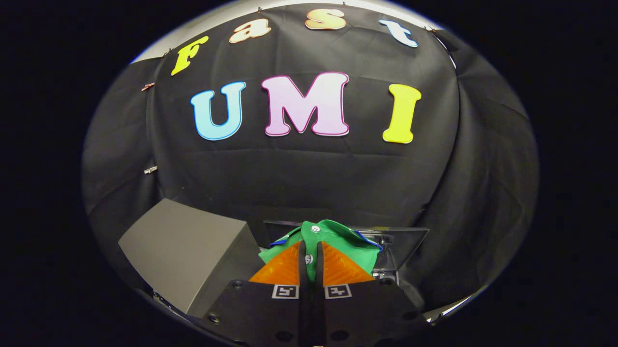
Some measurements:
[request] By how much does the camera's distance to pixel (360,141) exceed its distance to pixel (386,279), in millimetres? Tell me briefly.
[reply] Close to 591mm.
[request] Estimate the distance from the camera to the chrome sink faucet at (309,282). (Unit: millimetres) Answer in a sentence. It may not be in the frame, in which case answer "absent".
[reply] absent
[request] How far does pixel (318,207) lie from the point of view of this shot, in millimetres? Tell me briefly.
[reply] Roughly 876mm.
